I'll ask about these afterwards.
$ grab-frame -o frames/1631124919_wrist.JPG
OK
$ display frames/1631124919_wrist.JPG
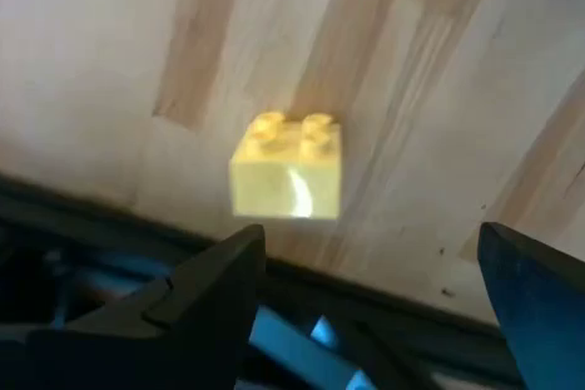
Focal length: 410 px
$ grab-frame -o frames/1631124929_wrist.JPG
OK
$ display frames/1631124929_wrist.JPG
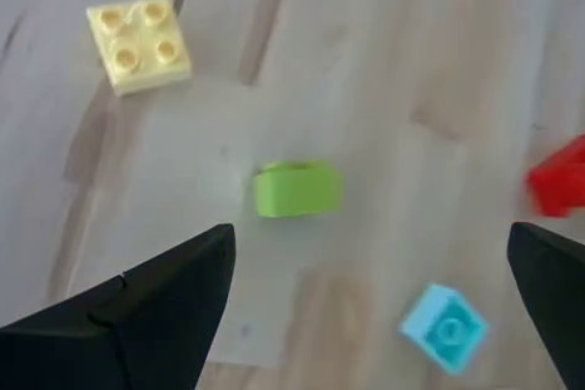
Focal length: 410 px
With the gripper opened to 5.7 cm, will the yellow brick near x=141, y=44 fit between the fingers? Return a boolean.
true
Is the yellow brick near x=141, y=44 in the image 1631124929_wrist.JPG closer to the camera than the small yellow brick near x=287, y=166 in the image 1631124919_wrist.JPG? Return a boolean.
false
